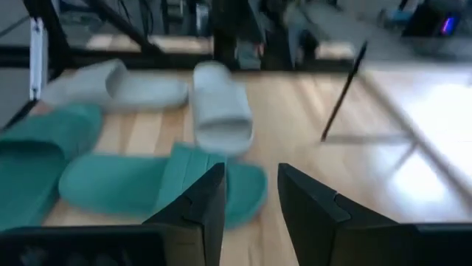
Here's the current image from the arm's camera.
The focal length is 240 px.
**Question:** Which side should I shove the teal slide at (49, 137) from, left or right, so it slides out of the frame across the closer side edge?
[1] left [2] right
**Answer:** [2]

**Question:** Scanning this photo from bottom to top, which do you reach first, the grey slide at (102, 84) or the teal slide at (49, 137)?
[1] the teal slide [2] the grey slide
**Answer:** [1]

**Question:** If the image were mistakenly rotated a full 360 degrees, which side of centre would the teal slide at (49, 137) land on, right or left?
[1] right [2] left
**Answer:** [2]

